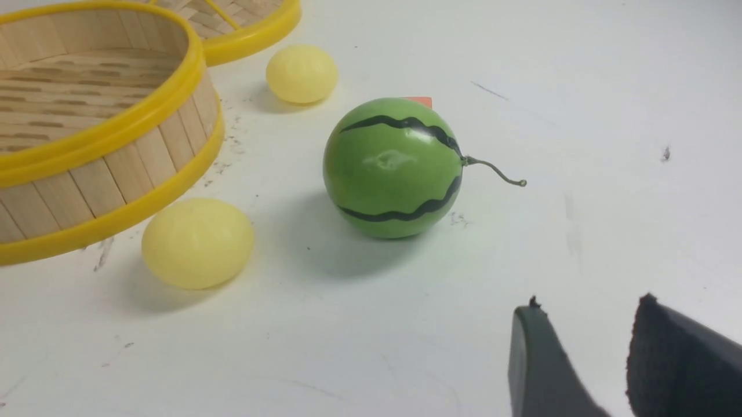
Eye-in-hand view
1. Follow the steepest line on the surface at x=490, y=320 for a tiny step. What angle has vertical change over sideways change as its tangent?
about 0°
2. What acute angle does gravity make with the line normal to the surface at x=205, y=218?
about 18°
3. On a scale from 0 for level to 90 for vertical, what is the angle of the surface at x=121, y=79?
about 3°
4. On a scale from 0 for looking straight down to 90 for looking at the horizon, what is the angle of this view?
about 48°
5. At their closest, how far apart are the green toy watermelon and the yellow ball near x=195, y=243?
about 0.043 m
